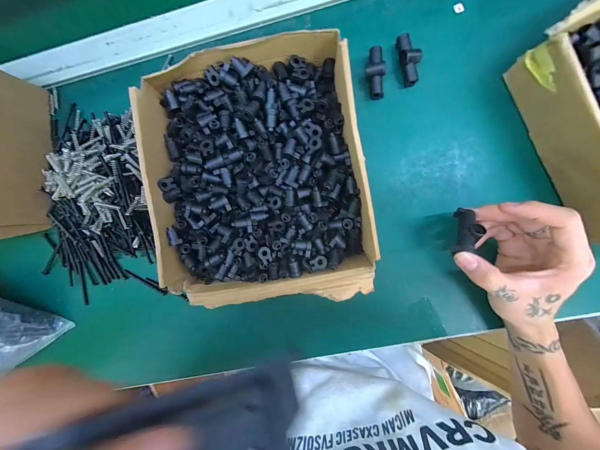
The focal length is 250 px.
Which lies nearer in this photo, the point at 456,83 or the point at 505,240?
the point at 505,240

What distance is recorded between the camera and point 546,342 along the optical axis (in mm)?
235

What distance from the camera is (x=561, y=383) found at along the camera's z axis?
0.25 meters

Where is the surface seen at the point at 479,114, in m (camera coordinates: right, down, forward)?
(0.197, -0.121, 0.279)

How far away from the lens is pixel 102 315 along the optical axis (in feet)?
1.11

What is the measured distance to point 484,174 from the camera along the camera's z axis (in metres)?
0.28

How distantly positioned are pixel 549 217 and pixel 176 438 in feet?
0.90

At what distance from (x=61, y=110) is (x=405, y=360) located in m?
0.59

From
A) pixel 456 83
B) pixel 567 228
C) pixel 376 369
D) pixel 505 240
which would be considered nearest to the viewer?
pixel 567 228

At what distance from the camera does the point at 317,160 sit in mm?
241

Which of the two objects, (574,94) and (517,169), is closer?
(574,94)

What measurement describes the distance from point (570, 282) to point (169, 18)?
48.2 centimetres

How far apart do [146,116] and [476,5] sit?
1.201ft

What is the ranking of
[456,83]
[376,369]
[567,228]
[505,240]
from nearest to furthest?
[567,228] → [505,240] → [456,83] → [376,369]

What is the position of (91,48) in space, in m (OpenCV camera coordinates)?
(-0.252, -0.213, 0.306)

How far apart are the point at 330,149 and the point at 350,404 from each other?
291mm

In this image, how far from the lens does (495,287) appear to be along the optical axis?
20.8 cm

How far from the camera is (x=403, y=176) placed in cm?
29.5

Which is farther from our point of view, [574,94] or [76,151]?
[76,151]

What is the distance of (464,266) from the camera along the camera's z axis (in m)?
0.22

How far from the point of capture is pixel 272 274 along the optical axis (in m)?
0.26

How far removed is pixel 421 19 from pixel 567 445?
47.4 cm

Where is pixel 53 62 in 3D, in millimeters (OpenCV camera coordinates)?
(-294, -195, 303)
